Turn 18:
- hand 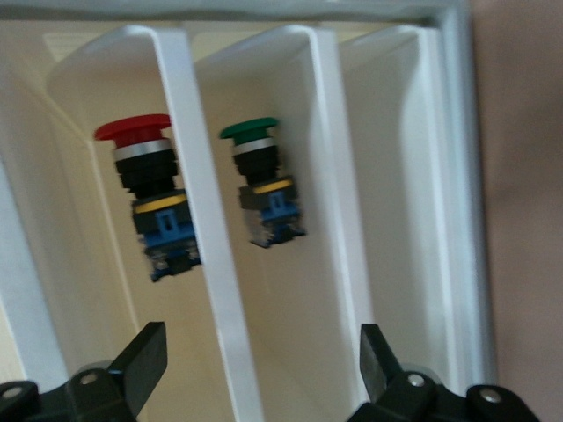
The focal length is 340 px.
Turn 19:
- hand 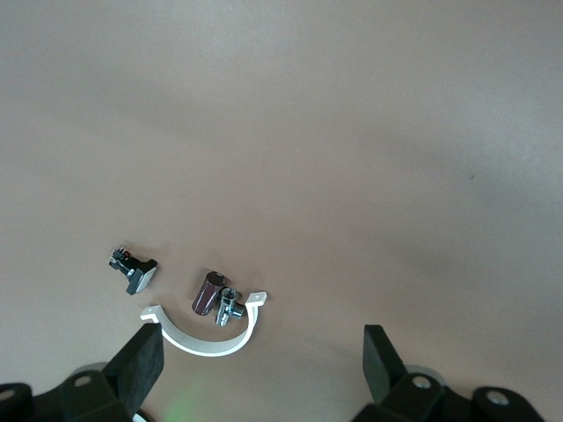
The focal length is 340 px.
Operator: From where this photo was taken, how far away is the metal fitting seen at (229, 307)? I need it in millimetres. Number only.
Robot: 489
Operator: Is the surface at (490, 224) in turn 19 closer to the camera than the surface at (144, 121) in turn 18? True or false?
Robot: false
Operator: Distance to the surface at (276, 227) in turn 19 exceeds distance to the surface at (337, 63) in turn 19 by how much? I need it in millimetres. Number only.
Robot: 83
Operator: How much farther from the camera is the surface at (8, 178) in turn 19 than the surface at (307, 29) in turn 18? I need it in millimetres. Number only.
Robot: 333
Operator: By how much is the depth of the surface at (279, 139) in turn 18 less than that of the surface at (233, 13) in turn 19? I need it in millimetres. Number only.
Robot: 151
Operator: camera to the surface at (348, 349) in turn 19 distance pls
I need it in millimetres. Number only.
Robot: 507
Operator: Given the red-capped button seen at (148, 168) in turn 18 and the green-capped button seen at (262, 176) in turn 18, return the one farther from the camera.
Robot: green-capped button
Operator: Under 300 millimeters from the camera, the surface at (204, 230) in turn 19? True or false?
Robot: false
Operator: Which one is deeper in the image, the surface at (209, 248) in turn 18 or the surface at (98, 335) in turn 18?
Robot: surface at (98, 335) in turn 18
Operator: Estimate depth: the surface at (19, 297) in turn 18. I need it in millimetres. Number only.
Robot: 114
